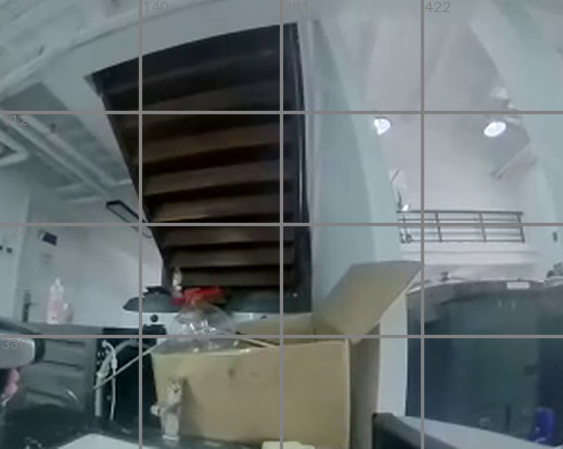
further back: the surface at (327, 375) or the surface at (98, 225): The surface at (98, 225)
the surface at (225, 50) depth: 1.71 m
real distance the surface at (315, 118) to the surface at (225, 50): 0.76 m
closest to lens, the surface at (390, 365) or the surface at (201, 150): The surface at (390, 365)
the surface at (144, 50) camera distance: 1.43 m
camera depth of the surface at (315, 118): 2.13 m
